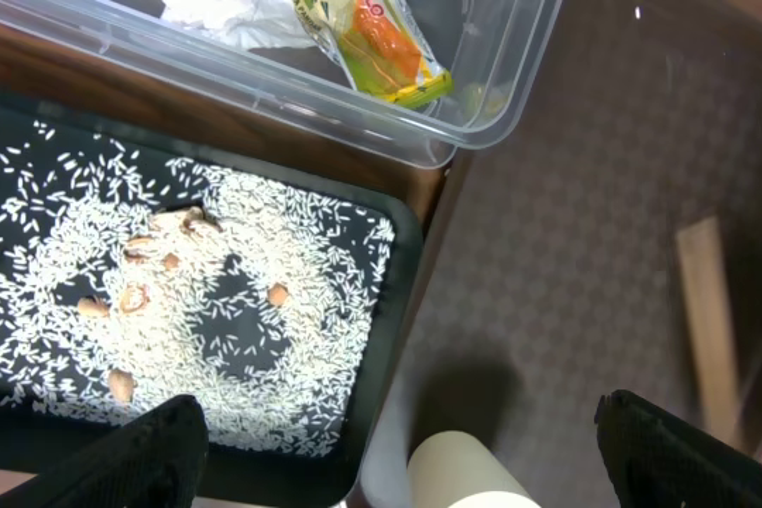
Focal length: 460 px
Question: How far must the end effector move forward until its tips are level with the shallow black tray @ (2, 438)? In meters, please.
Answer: around 0.112m

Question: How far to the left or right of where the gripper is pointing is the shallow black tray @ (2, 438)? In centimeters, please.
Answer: 22.1cm to the left

